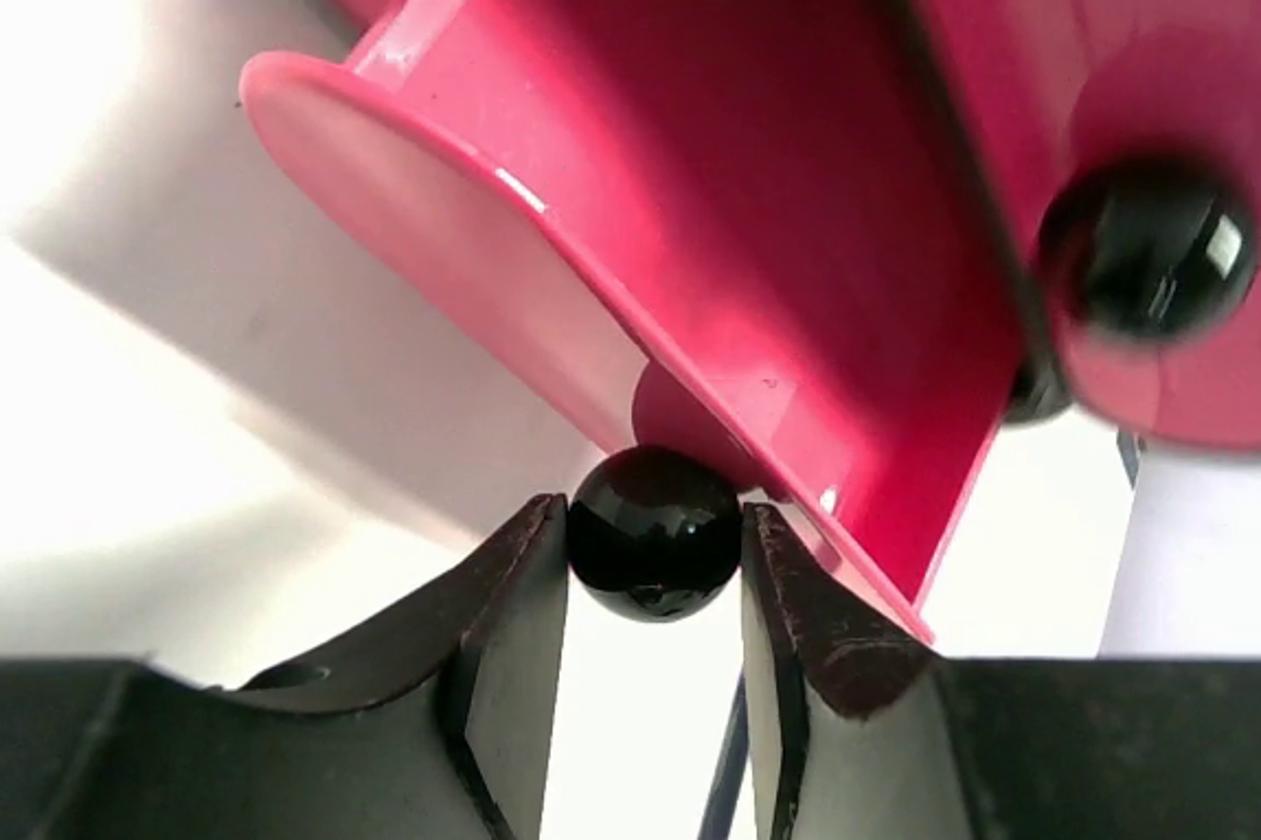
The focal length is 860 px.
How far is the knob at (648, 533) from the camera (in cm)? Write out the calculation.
Actual span ≈ 3.0 cm
Edge pixels: (574, 496), (731, 575)
Span in the image = sqrt((731 - 574)^2 + (575 - 496)^2) = 176 px
Depth = focal length * actual span / span in the image = 860 * 3.0 / 176 = 14.7 cm
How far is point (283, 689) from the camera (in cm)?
6.7
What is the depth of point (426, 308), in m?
0.21
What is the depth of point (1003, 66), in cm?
12.6
